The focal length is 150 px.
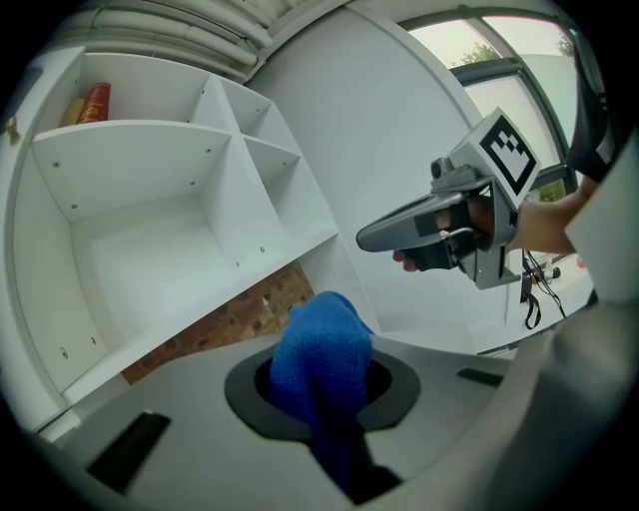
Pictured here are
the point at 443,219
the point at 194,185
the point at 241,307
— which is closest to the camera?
the point at 443,219

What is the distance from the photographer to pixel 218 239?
1.315 ft

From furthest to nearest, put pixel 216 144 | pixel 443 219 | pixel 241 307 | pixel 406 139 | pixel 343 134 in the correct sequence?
pixel 343 134 > pixel 406 139 > pixel 241 307 > pixel 216 144 > pixel 443 219

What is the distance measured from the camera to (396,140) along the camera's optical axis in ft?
1.771

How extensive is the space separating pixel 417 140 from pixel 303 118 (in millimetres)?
607

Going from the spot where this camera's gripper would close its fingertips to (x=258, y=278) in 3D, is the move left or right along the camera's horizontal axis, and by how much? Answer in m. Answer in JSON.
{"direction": "left", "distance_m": 0.107}

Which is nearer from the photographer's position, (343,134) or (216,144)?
(216,144)

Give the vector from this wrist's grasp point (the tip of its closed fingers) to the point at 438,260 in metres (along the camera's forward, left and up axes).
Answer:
(0.045, -0.137, 0.046)

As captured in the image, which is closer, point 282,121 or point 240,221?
point 240,221

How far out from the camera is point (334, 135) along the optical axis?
0.639m

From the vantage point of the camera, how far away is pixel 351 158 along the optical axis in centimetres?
64.8

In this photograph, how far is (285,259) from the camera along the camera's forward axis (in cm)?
29.3

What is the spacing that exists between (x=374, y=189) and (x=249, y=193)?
0.580 metres

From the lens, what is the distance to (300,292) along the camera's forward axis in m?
0.720

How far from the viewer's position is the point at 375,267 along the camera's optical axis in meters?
0.563

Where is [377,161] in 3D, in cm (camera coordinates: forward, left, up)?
(60.8, -27.1, 43.4)

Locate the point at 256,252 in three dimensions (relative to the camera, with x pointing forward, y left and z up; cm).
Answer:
(33.8, 14.8, 0.6)

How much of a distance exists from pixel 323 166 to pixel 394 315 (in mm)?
800

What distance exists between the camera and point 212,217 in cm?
38.3

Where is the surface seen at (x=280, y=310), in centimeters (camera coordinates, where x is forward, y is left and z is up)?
(59.4, 16.3, -23.5)

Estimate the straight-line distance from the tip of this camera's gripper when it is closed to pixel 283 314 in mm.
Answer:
554

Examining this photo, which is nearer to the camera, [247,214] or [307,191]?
[247,214]

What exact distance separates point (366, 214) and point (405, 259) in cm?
57.2

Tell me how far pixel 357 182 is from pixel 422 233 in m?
0.665

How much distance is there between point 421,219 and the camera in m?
0.108

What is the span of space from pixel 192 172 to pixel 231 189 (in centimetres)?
13.0

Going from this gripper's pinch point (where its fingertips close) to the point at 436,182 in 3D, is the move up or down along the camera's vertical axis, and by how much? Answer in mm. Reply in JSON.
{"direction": "up", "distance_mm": 135}
